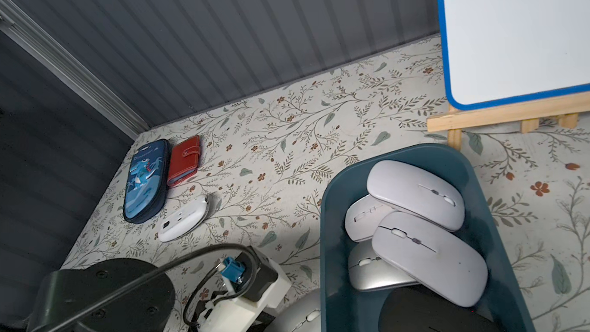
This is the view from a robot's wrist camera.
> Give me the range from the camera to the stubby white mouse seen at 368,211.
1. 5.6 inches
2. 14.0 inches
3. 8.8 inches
2
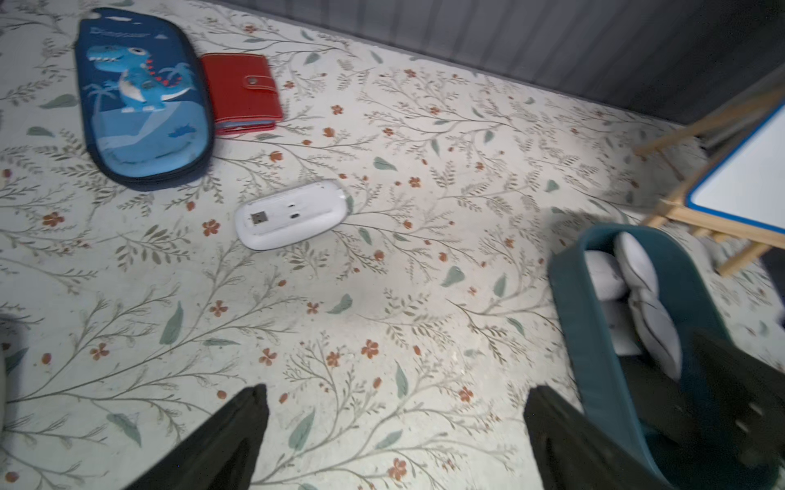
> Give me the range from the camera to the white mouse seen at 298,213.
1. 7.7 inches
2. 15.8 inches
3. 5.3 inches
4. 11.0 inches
4
